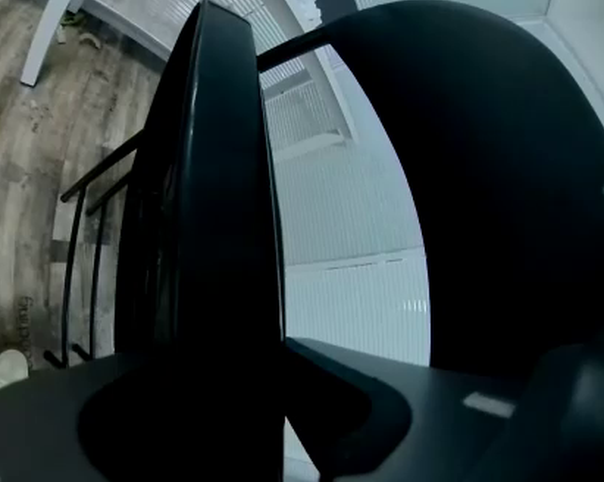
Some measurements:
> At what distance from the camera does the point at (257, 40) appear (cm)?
94.9 cm
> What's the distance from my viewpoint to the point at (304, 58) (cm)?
56.7 cm
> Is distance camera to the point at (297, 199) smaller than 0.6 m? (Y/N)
N
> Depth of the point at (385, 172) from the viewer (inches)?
42.0 in
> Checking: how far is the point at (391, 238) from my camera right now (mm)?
1037 mm
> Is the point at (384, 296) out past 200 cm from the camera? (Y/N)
N
